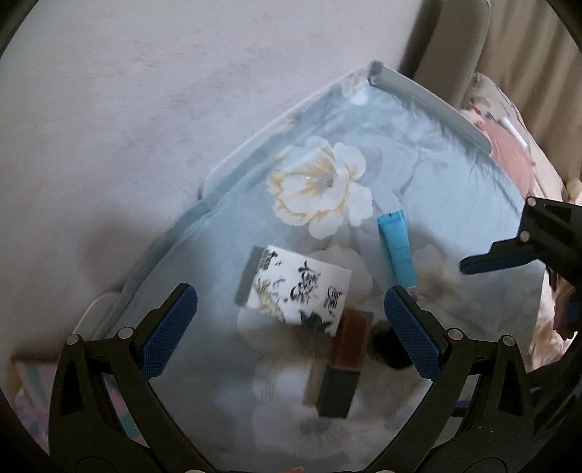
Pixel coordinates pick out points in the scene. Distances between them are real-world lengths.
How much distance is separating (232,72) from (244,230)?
0.397ft

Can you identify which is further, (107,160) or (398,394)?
(398,394)

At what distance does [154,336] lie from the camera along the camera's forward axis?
0.062 metres

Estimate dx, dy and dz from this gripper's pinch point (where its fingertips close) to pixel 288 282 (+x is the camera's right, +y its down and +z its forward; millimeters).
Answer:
(-2, 3, 23)

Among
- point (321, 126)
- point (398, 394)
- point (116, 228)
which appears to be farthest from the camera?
point (321, 126)

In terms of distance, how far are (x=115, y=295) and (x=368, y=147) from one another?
0.280 m

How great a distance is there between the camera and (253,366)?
0.463 ft

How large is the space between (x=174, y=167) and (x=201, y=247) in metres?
0.070

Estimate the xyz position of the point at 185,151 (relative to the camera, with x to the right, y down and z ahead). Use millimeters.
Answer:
(-70, -51, 129)

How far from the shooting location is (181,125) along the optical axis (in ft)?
0.368

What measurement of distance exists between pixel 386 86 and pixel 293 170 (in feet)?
0.654

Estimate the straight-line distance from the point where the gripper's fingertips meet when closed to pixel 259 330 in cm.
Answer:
5.1

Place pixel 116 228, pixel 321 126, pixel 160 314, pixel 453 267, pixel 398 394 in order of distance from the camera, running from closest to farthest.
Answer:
1. pixel 160 314
2. pixel 116 228
3. pixel 398 394
4. pixel 453 267
5. pixel 321 126

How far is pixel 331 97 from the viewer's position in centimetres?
21.4

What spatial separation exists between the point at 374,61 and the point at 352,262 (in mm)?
272

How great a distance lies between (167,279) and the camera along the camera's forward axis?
0.161 meters

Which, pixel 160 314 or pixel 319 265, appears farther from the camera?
pixel 319 265

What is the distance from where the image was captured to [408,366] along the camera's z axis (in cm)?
14.2

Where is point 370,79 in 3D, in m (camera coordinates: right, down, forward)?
(0.111, -0.210, 0.247)

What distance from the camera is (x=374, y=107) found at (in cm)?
24.0

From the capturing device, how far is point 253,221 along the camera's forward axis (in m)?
0.181

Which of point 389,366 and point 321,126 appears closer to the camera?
point 389,366

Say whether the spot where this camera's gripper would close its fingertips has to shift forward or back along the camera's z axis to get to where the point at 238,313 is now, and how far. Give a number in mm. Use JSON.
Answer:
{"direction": "forward", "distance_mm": 24}

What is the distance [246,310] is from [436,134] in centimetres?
29.9

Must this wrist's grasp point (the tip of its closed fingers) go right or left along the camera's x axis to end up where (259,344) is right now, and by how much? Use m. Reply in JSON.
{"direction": "left", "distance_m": 0.023}

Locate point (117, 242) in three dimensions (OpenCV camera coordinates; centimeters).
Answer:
(-11.9, 1.0, 11.8)

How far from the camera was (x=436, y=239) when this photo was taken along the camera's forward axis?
0.182 m
